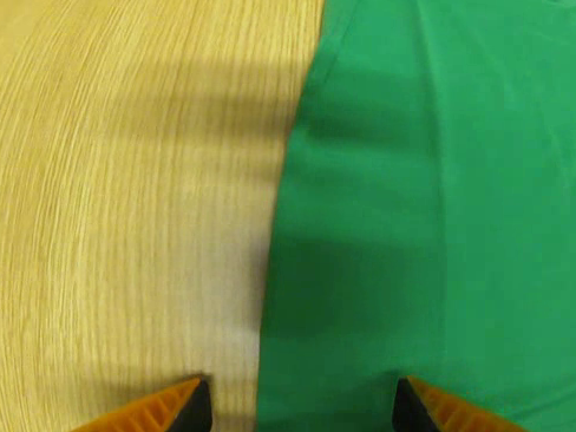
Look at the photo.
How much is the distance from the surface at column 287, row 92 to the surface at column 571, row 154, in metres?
0.162 m

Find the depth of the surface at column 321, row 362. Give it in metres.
0.145 m

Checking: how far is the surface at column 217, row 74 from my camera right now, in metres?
0.175 m

